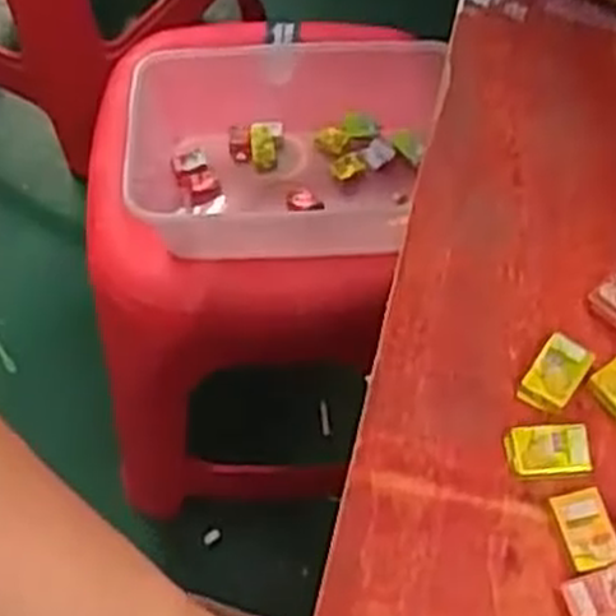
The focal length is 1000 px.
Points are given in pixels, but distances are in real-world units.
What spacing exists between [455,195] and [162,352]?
1.435ft

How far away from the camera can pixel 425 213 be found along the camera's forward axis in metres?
0.383

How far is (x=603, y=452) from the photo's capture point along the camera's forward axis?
33.6 centimetres

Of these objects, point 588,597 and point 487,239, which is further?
point 487,239

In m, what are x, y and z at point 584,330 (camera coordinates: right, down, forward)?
(0.101, 0.008, 0.359)

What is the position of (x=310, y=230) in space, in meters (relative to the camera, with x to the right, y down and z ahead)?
(0.002, -0.053, 0.681)

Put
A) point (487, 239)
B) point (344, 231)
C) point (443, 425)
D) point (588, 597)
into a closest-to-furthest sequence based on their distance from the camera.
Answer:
point (588, 597) → point (443, 425) → point (487, 239) → point (344, 231)

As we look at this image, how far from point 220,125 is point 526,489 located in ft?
1.658

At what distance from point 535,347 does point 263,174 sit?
43.9 centimetres

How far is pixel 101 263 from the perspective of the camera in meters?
0.759

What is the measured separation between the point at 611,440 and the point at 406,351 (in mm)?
77

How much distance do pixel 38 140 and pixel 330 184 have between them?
0.593 metres

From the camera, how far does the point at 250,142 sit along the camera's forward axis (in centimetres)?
76.2

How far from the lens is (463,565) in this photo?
31.8 centimetres

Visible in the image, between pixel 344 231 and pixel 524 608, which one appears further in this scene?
pixel 344 231

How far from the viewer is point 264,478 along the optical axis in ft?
2.997

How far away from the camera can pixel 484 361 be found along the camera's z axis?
1.164ft

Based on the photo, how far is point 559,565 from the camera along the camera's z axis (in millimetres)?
317

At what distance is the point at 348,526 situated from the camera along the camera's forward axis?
322 mm

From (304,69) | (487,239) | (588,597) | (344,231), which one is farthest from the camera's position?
(304,69)

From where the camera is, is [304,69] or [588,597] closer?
[588,597]

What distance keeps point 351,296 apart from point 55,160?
0.629m

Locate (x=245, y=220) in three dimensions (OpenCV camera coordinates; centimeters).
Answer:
(-4.1, -5.8, 66.8)
